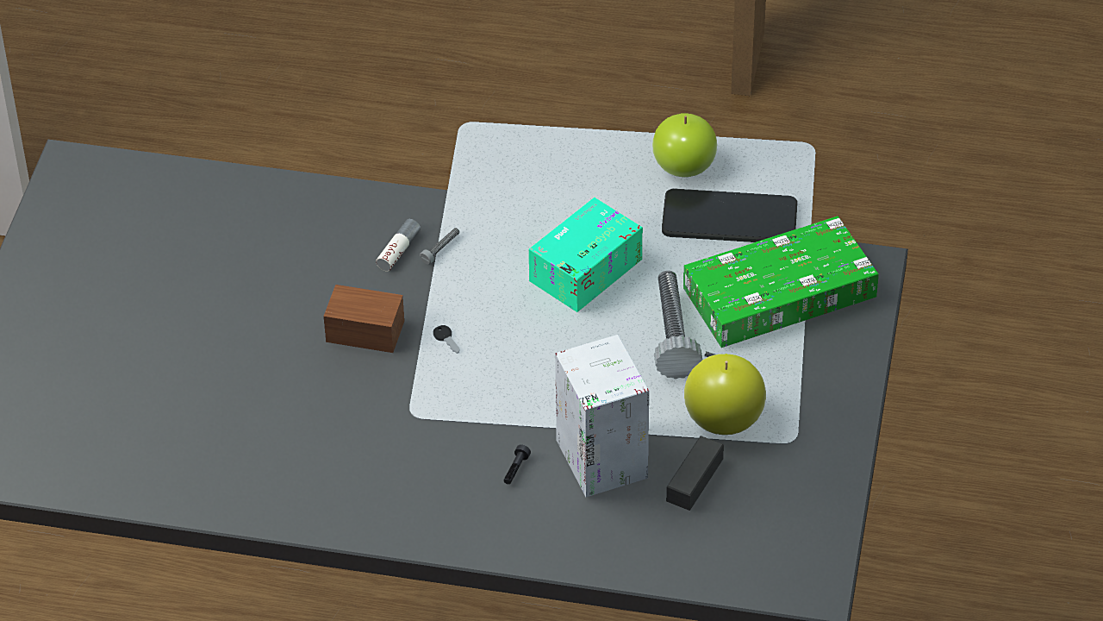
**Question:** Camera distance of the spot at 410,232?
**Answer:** That's 3.27 m.

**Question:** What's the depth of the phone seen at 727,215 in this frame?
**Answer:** Roughly 3.29 m from the viewpoint.

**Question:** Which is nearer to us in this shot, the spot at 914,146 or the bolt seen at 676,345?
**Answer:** The bolt seen at 676,345 is the nearer one.

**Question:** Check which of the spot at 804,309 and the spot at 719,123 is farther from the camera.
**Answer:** I'd go with the spot at 719,123.

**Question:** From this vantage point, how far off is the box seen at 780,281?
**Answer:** About 3.18 m from the camera.

